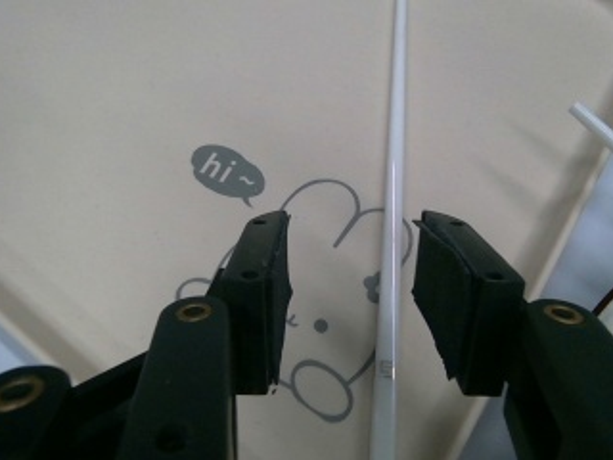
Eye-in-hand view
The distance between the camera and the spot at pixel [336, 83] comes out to 17.6 centimetres.
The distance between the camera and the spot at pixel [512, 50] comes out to 18.1 centimetres.
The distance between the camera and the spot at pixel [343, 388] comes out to 12.9 centimetres.
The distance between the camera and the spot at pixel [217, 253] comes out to 14.8 centimetres.
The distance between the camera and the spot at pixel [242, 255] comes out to 8.3 centimetres.
